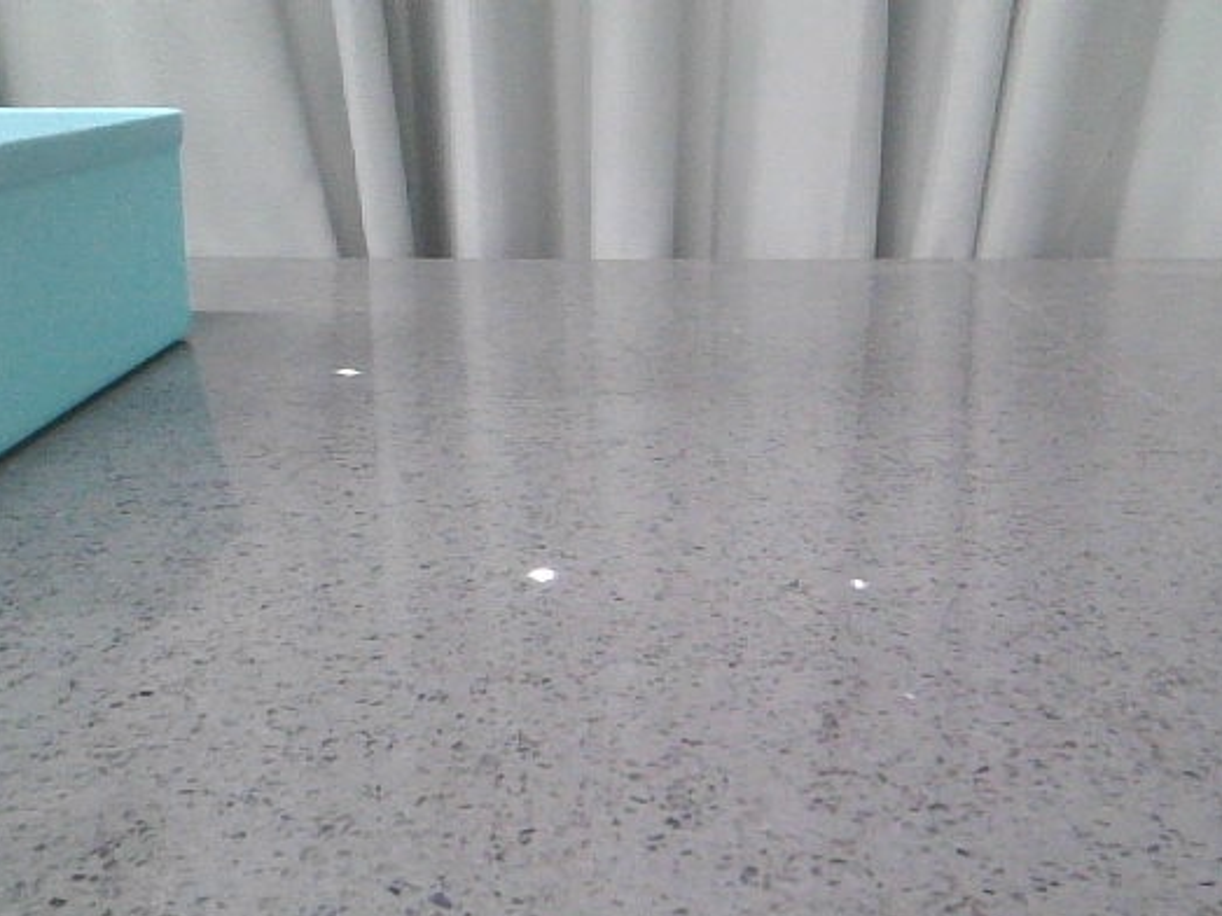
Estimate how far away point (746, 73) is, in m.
0.749
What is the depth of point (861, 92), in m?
0.711
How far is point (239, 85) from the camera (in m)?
0.704
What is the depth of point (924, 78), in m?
0.740
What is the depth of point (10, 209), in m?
0.386
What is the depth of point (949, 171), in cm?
73.1
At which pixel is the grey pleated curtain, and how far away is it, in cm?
(318, 129), 78.8 cm
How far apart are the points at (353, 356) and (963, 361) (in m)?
0.436
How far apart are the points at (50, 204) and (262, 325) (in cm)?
35.7
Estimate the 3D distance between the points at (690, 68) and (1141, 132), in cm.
31.1
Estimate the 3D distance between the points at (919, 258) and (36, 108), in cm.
57.8
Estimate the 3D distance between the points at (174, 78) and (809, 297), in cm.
41.8
